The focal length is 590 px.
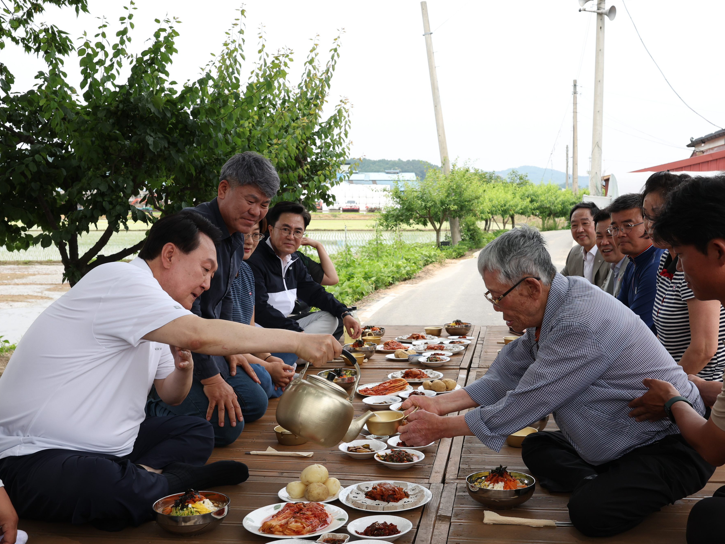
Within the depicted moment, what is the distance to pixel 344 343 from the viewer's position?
557 centimetres

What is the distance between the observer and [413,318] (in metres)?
10.0

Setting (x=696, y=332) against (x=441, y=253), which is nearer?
(x=696, y=332)

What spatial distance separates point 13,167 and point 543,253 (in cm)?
351

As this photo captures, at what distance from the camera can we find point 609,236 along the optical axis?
4797mm

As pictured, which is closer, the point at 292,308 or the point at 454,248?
the point at 292,308

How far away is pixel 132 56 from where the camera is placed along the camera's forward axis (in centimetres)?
412

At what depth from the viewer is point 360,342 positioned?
16.9 ft

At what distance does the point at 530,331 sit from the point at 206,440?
1.60 meters

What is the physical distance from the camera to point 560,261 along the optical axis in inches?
707

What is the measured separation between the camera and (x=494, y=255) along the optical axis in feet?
7.57

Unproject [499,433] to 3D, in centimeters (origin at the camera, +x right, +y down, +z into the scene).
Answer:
(55, 65, 241)

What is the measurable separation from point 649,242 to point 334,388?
8.70 ft

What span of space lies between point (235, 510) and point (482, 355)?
311 centimetres

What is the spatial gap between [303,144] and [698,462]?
5027mm

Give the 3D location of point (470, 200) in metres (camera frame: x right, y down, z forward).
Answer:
(3.84, -2.56, 21.21)

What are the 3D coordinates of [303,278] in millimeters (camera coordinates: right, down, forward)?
(-547, 63, 5503)

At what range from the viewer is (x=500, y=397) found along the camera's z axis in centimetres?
281

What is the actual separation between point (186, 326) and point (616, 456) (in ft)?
5.73

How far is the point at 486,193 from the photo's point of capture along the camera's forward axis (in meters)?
33.1

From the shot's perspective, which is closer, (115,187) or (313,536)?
(313,536)

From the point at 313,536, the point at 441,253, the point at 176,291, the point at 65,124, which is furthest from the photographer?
the point at 441,253

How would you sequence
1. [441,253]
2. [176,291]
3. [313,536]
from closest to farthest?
[313,536] → [176,291] → [441,253]
